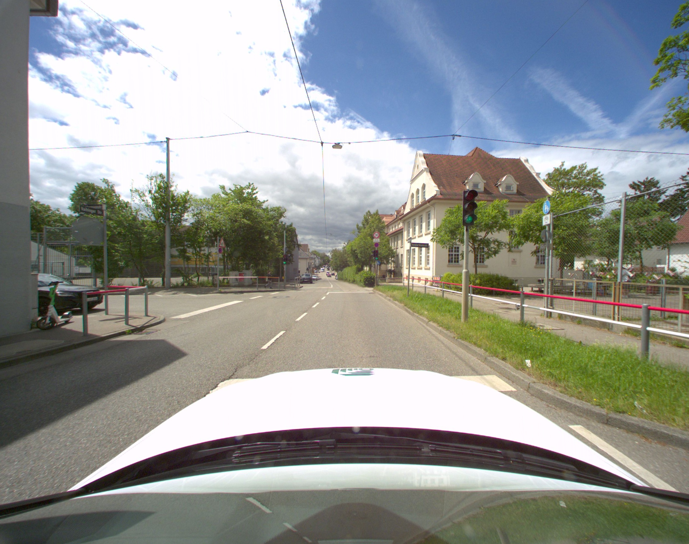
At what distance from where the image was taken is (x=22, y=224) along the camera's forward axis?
19.8 ft

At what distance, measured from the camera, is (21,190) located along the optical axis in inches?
237

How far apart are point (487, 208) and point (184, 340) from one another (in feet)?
52.2

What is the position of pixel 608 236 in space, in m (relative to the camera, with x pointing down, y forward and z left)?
(-2.36, 18.04, -18.14)

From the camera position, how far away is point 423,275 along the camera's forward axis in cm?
3068

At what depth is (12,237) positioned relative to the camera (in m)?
5.86

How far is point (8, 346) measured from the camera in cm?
505

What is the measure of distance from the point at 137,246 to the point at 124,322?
1490 cm

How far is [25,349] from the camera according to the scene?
4914mm

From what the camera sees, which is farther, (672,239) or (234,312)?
(672,239)

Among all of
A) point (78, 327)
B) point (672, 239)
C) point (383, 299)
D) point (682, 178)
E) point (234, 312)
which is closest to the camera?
point (682, 178)

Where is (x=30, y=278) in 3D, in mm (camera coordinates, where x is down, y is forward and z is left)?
(191, 6201, 7659)

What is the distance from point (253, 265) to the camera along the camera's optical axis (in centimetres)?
3232

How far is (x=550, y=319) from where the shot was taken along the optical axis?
25.2 feet

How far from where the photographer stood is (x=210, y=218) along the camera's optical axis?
23.0 m

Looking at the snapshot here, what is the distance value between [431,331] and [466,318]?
1090 mm

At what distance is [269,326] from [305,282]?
3233cm

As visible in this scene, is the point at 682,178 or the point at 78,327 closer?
the point at 682,178

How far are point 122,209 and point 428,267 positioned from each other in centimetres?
2756

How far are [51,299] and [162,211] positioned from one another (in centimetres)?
1531

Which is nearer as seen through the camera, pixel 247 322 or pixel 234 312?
pixel 247 322

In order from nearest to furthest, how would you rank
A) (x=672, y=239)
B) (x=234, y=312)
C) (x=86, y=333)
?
(x=86, y=333), (x=234, y=312), (x=672, y=239)

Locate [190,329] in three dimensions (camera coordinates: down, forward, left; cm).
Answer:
(161, 708, 435)
